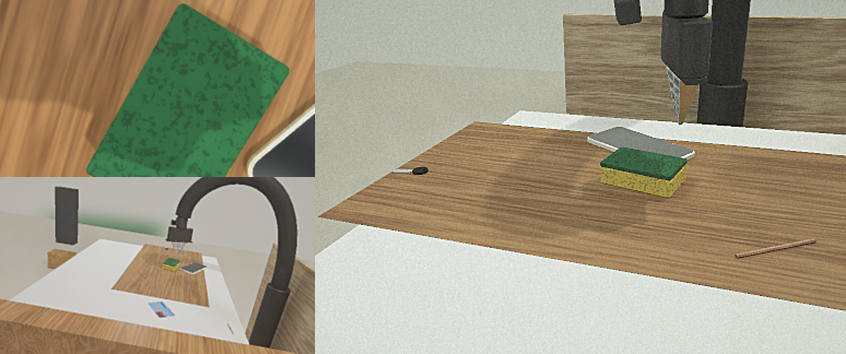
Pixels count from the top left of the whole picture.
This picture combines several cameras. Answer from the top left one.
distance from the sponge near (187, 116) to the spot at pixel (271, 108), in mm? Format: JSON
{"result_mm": 53}
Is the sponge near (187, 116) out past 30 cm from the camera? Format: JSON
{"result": false}
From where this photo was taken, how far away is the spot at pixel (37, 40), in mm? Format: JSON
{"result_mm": 187}
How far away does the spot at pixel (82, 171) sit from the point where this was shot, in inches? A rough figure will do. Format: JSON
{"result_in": 7}
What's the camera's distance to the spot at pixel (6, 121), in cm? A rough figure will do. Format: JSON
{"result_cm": 19}
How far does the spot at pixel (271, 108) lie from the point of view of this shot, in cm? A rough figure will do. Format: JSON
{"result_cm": 18}
